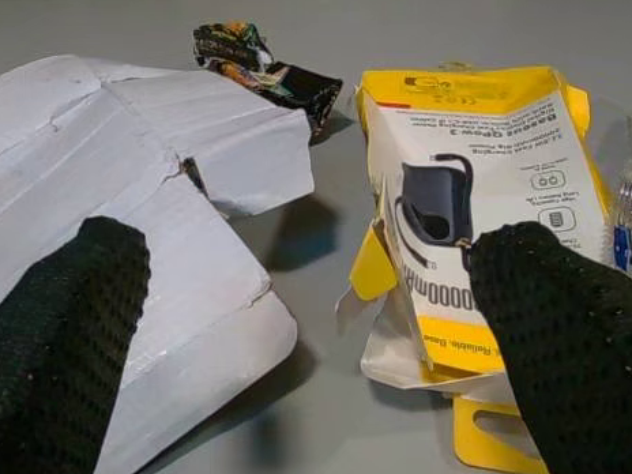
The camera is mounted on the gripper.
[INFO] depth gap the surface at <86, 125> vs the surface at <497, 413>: 2.6 inches.
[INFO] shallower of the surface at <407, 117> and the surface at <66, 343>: The surface at <66, 343>.
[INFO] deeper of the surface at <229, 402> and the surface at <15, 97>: The surface at <15, 97>.
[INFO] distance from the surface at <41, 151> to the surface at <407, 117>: 6.9 inches.
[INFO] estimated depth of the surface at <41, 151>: 9.3 inches.
